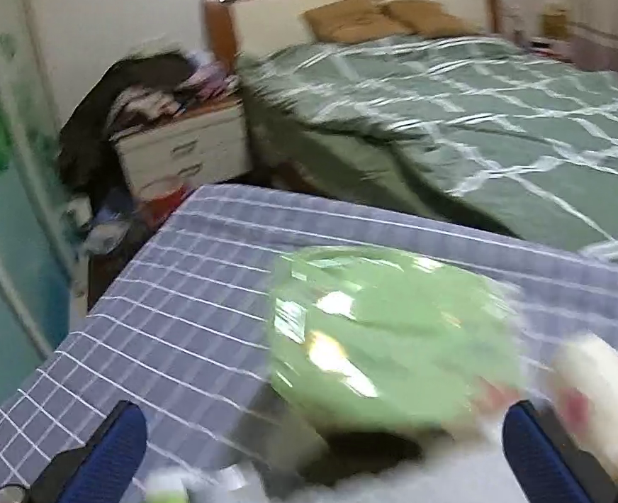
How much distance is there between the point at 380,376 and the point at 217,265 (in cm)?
26.9

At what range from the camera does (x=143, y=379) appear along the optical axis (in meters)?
0.316

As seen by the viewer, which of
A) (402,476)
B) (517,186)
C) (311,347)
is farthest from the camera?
(517,186)

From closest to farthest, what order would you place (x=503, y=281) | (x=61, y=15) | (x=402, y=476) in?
(x=402, y=476) < (x=503, y=281) < (x=61, y=15)

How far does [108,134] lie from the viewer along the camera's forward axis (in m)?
1.767

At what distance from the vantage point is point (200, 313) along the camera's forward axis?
1.226 ft

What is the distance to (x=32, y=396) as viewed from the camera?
1.007ft

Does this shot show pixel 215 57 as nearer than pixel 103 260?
No

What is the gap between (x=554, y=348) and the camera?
29.0 cm

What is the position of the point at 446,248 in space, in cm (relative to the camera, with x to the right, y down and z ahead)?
(12.4, -0.4, 38.1)

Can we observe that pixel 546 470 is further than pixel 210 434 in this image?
No

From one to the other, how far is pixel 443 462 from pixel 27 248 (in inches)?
56.43

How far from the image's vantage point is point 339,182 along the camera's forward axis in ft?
4.114

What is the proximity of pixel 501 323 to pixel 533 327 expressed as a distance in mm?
105

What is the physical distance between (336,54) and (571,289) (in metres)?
1.822

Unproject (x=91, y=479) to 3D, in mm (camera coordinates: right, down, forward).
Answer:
(-49, 49, 78)

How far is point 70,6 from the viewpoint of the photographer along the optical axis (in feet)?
5.568

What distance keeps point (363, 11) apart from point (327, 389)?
7.827 ft

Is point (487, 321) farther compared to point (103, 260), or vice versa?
point (103, 260)

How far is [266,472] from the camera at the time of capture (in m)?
0.243

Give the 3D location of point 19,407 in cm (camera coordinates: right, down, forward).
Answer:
(-25.1, 12.8, 29.6)

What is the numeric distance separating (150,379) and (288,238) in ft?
0.641

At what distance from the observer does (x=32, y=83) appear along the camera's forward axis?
1.601 m
